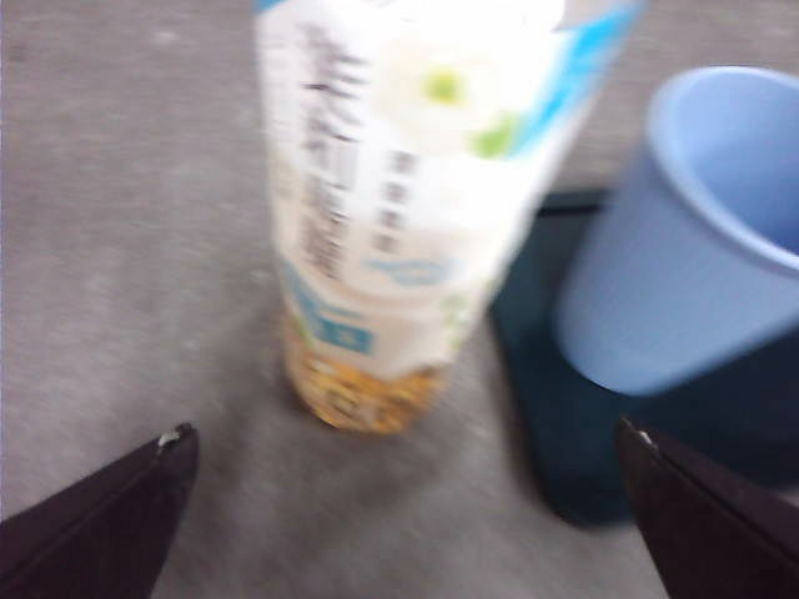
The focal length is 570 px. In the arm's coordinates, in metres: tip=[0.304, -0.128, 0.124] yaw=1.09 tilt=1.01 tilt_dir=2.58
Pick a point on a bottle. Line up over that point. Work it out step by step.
Bottle: pixel (422, 119)
Where the gripper would land: (380, 551)
Error right in the picture ≈ -0.005 m, after correcting for the viewing angle (in raw pixels, the point is right of the landing spot)
Error up in the picture ≈ 0.031 m
Picture right, in the arm's axes = (cos(yaw), sin(yaw)) = (cos(1.09), sin(1.09)) = (0.462, 0.887)
Picture up, in the arm's axes = (-sin(yaw), cos(yaw)) = (-0.887, 0.462)
Move = error right · picture right + error up · picture up = -0.005 · (0.462, 0.887) + 0.031 · (-0.887, 0.462) = (-0.030, 0.010) m
Target = tip + move = (0.304, -0.128) + (-0.030, 0.010) = (0.274, -0.118) m
Length of the move = √((-0.030)² + 0.010²) = 0.032 m
Already lined up (within 0.02 m)? 0.032 ≥ 0.02, so no
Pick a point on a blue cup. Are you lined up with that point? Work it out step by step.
Blue cup: pixel (683, 280)
Where the gripper would land: (380, 551)
Error right in the picture ≈ 0.081 m
Error up in the picture ≈ 0.056 m
Picture right, in the arm's axes = (cos(yaw), sin(yaw)) = (cos(1.09), sin(1.09)) = (0.462, 0.887)
Picture up, in the arm's axes = (-sin(yaw), cos(yaw)) = (-0.887, 0.462)
Move = error right · picture right + error up · picture up = 0.081 · (0.462, 0.887) + 0.056 · (-0.887, 0.462) = (-0.012, 0.098) m
Target = tip + move = (0.304, -0.128) + (-0.012, 0.098) = (0.292, -0.030) m
Length of the move = √((-0.012)² + 0.098²) = 0.099 m
Lined up (within 0.02 m)? 0.099 ≥ 0.02, so no
